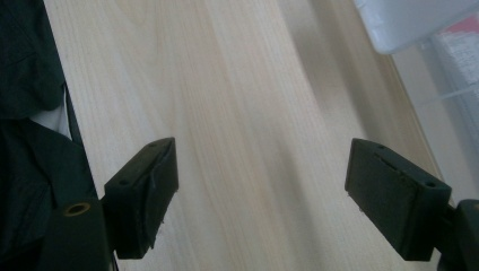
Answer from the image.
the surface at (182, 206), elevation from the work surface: 0 centimetres.
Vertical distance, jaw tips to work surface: 5 centimetres.
